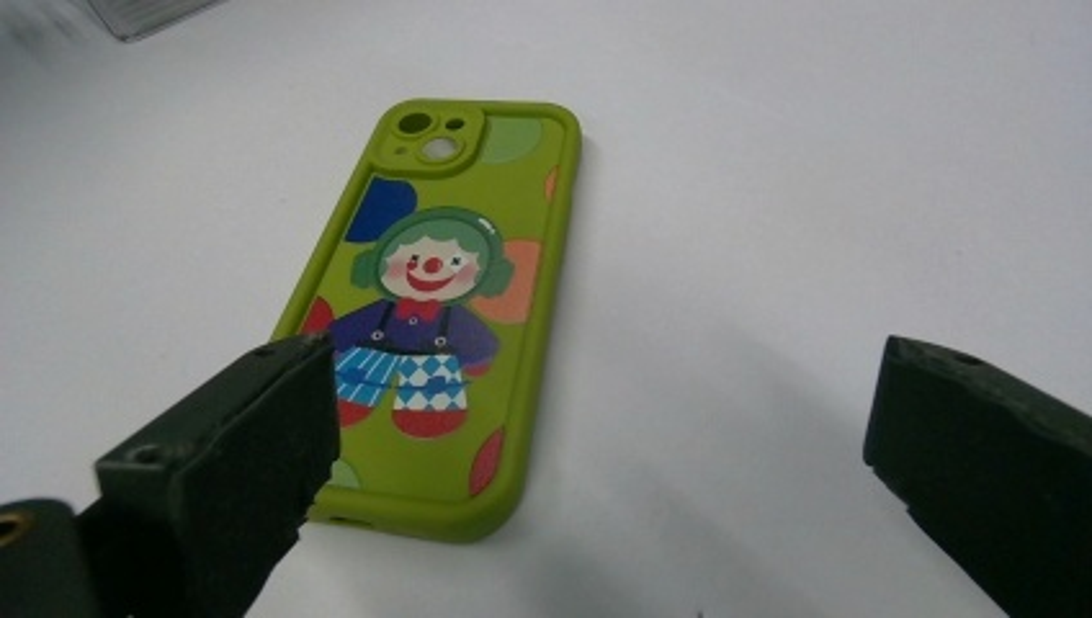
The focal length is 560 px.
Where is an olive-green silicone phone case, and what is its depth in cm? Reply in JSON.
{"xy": [426, 287], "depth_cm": 16.1}
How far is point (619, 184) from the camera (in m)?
0.20
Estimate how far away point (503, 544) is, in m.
0.13
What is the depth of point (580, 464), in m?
0.14
